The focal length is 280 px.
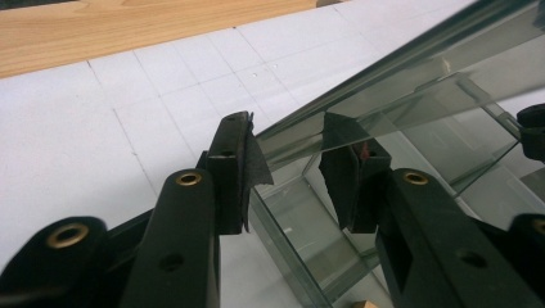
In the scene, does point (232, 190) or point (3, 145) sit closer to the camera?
point (232, 190)

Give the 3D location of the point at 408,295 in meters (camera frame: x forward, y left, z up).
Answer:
(0.064, -0.031, -0.033)

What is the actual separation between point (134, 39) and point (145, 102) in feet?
0.302

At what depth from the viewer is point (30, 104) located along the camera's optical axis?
17.3 cm

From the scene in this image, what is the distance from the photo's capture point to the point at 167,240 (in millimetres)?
57

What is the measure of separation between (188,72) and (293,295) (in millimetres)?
171

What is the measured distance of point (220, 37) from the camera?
0.789 feet

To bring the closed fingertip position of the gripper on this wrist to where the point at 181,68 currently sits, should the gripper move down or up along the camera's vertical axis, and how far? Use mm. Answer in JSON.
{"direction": "up", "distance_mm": 61}

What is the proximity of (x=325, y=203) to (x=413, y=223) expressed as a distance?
4.46 inches

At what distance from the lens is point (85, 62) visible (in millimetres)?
198

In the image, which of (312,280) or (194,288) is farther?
(312,280)

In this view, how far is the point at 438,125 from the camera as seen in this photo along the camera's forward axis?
19.6 centimetres

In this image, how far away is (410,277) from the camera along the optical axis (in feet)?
0.210

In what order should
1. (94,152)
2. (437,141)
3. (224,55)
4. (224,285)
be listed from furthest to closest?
(224,55) > (437,141) > (94,152) > (224,285)

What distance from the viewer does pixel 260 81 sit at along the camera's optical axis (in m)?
0.224

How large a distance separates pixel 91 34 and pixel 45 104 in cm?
9.6

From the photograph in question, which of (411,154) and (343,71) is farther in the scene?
(343,71)

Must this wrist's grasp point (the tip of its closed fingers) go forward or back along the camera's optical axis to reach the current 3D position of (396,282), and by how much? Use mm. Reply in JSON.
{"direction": "back", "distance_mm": 38}

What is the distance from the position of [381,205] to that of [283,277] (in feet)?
0.296

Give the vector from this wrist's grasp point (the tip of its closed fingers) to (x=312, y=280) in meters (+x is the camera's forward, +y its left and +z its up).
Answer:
(0.007, -0.012, -0.057)

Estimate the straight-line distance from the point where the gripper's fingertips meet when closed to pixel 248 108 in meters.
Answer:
0.107

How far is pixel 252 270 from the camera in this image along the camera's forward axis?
15.2 centimetres

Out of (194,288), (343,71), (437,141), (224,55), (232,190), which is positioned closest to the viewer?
(194,288)

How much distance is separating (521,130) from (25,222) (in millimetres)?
309

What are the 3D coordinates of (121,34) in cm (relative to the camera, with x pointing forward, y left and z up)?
(24.5, 13.4, 10.7)

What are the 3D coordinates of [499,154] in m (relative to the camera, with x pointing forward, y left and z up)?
(0.178, -0.146, 0.000)

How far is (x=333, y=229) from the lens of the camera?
6.78 inches
